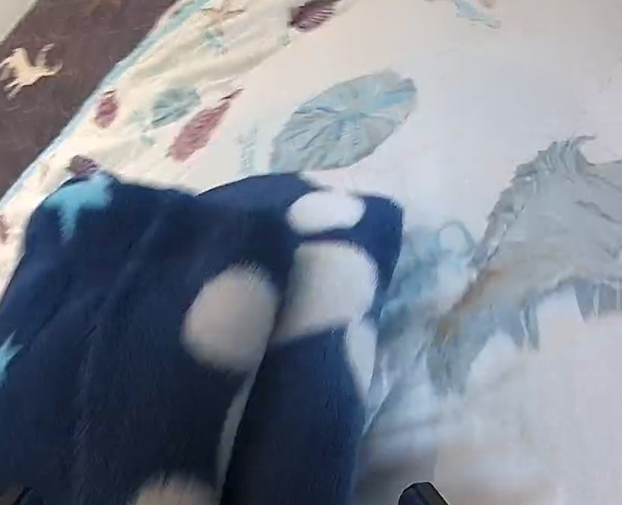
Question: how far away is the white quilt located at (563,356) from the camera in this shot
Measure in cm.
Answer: 13.6

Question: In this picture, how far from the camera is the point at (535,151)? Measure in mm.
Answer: 200

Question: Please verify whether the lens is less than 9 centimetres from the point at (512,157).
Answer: No

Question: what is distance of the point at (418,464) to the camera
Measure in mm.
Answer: 137

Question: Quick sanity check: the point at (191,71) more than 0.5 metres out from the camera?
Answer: Yes

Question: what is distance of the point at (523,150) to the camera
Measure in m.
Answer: 0.204

